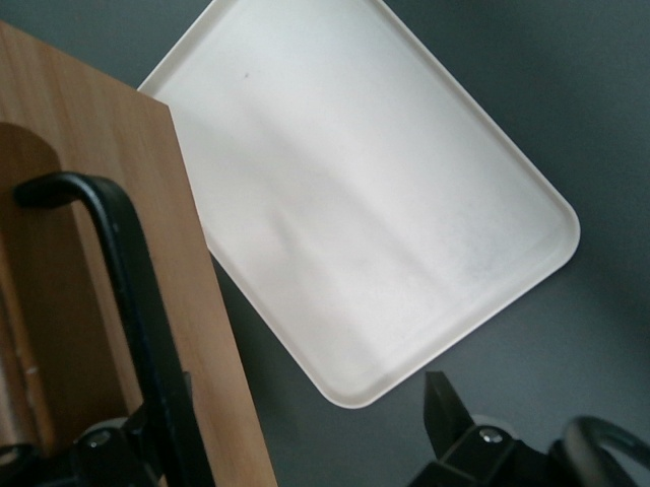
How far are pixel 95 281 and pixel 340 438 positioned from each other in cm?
30.4

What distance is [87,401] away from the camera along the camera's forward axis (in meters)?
0.12

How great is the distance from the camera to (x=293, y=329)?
14.59 inches

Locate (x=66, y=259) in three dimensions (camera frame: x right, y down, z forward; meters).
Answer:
(-0.087, 0.005, 0.129)

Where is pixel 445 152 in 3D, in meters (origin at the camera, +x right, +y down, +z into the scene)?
(0.095, -0.075, 0.321)

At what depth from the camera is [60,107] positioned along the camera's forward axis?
14.4 cm

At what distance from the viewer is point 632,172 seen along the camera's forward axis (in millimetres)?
292

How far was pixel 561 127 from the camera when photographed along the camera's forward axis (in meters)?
0.30

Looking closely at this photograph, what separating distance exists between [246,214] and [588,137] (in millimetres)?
292

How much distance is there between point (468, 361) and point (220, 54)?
1.162 ft

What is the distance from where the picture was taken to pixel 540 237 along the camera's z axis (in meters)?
0.31

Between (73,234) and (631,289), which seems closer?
(73,234)

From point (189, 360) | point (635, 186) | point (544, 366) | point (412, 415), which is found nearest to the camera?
point (189, 360)

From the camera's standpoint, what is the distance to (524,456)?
94 millimetres

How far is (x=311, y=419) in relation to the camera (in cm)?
37.6

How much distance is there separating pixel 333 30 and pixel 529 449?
1.101 ft

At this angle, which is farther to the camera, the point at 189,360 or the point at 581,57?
the point at 581,57
